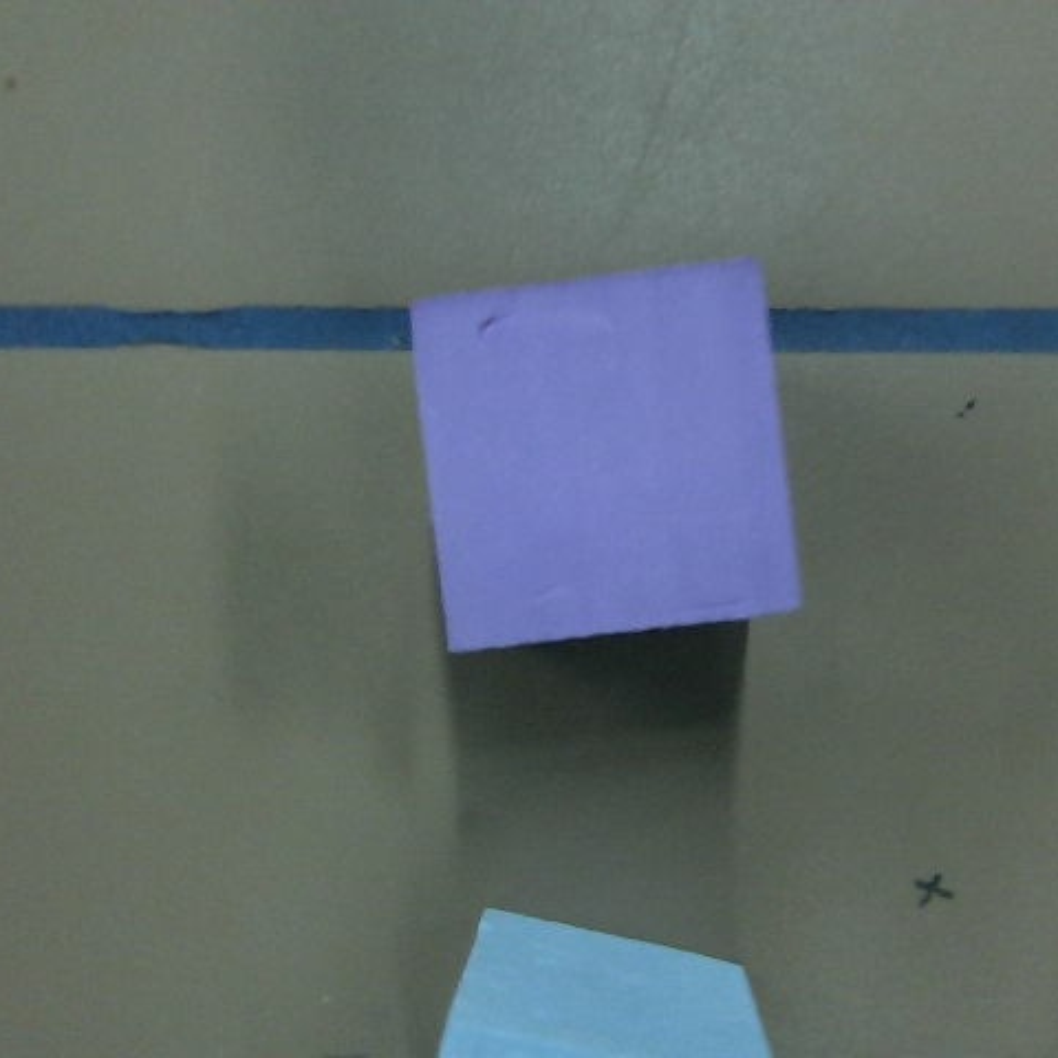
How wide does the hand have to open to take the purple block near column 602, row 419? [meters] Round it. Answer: 0.06 meters
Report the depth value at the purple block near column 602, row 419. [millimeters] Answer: 184 millimeters
